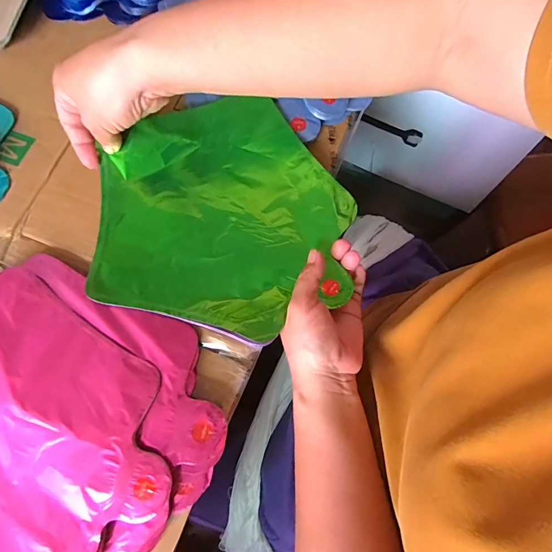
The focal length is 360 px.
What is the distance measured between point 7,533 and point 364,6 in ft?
1.359

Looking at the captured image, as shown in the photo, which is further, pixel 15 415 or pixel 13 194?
pixel 13 194

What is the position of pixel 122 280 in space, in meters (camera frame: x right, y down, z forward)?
(-0.131, 0.004, 0.314)

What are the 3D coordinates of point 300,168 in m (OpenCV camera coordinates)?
(0.024, -0.101, 0.342)

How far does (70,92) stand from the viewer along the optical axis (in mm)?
274

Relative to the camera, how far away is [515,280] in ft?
0.649

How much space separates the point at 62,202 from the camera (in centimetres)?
34.3

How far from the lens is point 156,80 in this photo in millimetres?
255

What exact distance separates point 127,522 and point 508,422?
254 millimetres

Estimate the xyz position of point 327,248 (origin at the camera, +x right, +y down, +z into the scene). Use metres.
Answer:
(0.048, -0.025, 0.332)

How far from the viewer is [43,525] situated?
0.260m

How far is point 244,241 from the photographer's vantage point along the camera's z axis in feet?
1.083

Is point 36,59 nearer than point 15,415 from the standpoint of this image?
No

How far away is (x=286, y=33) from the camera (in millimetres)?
217

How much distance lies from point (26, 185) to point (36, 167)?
20mm

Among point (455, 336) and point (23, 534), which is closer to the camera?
point (455, 336)

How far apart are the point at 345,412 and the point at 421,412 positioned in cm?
7.3

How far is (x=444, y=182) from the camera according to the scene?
63.9 cm

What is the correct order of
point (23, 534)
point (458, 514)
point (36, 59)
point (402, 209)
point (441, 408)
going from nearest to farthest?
point (458, 514) → point (441, 408) → point (23, 534) → point (36, 59) → point (402, 209)

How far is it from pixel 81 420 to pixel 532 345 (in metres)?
0.298

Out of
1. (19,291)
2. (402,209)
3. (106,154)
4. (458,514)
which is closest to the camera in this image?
(458,514)

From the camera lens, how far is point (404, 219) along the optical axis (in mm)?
920

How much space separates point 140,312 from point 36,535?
0.557ft
